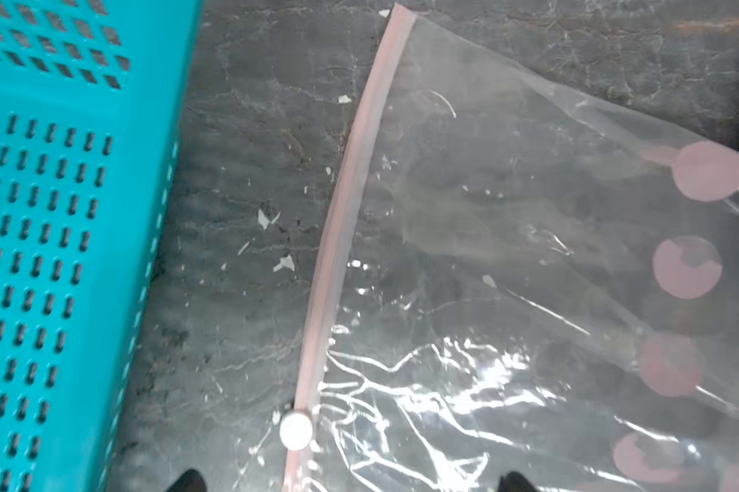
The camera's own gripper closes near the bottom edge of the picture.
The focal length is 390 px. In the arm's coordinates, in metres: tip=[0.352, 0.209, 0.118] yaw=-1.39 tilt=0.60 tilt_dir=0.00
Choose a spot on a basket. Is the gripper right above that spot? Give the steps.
Basket: pixel (11, 28)
Spot straight below the gripper: (336, 399)
Gap right in the picture: about -0.135 m
Gap up in the picture: about 0.145 m
Picture right, in the arm's axes = (cos(yaw), sin(yaw)) = (cos(-1.39), sin(-1.39)) = (0.180, -0.984)
Picture up, in the arm's axes = (-sin(yaw), cos(yaw)) = (0.984, 0.180)
Move = gap right * picture right + gap up * picture up = -0.135 * (0.180, -0.984) + 0.145 * (0.984, 0.180) = (0.118, 0.159) m
Goal = tip + move = (0.352, 0.209) + (0.118, 0.159) = (0.470, 0.368) m
Distance to move = sqrt(0.118^2 + 0.159^2) = 0.198 m
Lined up (within 0.02 m)? 0.198 >= 0.02, so no
